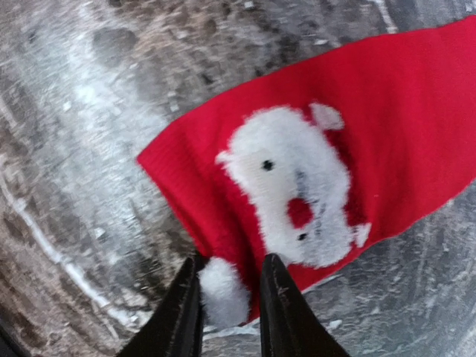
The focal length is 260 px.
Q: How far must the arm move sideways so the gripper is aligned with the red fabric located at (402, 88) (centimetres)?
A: 6.4 to the right
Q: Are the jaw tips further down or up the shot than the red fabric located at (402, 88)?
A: Down
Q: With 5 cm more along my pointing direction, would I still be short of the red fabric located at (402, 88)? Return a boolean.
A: False
